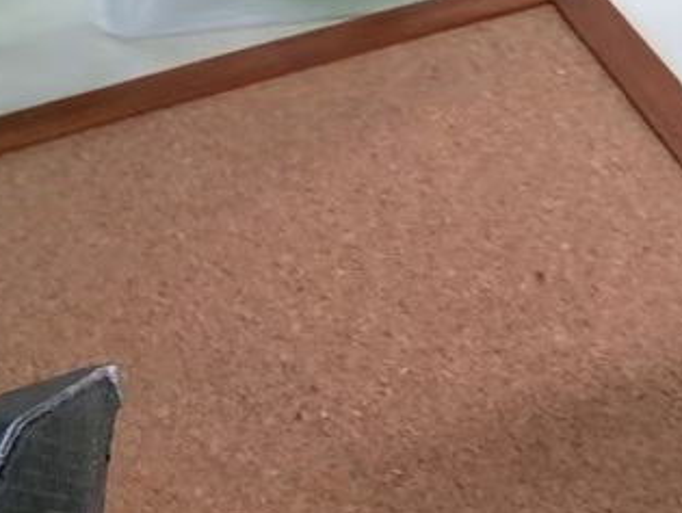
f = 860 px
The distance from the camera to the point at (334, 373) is 9 inches.
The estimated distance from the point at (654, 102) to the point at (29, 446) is 10 inches.
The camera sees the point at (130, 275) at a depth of 10 inches.
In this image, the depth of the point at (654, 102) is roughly 11 inches.
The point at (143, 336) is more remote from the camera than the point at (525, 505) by 2 inches.
